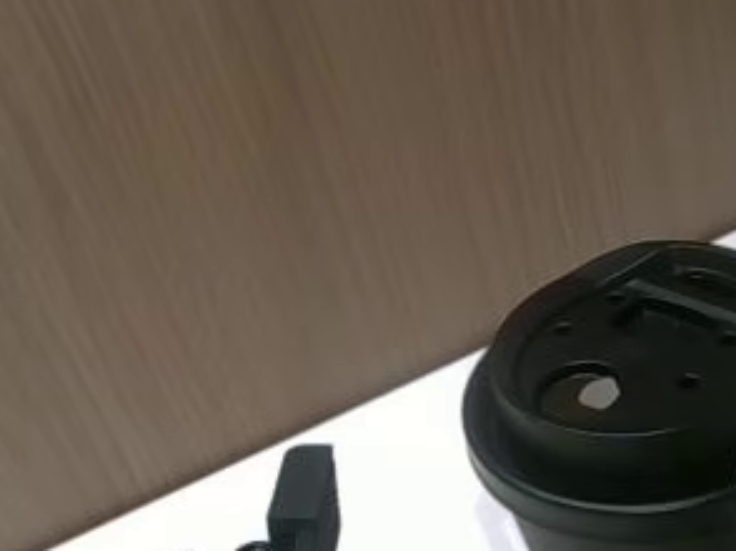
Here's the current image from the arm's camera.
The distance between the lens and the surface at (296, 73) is 13.5 inches.
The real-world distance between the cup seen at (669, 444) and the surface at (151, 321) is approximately 8.9 inches.
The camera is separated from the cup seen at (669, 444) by 7.1 inches.
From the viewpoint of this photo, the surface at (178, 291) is 14.3 inches away.
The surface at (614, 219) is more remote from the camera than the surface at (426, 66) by 2.3 inches.
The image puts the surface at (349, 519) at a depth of 14.0 inches.
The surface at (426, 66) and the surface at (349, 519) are 6.5 inches apart.
